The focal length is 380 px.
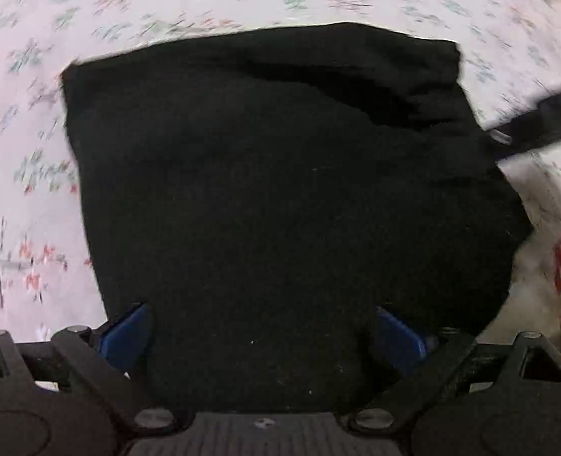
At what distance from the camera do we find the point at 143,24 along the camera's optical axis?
0.26 metres

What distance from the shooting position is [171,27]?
265mm

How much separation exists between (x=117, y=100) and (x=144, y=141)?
39mm

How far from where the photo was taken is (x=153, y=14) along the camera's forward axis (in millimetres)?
268

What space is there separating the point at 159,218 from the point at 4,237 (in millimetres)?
121

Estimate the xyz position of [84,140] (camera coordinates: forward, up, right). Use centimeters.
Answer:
(18.5, 4.9, -10.9)

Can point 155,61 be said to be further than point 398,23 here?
No

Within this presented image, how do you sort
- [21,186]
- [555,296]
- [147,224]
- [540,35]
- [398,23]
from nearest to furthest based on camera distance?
[147,224] → [21,186] → [555,296] → [398,23] → [540,35]

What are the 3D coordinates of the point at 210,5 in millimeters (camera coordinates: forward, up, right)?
(282, 194, -60)

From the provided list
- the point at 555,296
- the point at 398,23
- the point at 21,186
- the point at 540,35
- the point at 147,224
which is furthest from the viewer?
the point at 540,35

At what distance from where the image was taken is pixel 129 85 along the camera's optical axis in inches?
7.62

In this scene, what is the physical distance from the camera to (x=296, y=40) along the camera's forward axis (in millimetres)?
216

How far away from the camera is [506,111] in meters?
0.31

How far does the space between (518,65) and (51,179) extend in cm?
49.1

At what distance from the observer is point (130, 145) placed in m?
0.18

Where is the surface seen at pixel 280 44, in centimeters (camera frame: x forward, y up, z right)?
(21.6, 11.5, 0.1)

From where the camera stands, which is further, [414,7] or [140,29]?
[414,7]

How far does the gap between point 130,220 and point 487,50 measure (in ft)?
1.33

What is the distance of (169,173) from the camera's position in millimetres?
175

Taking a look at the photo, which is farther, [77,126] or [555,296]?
[555,296]

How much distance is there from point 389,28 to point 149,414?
0.36 meters

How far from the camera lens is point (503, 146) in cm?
16.9

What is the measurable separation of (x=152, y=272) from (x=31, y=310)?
0.10 meters
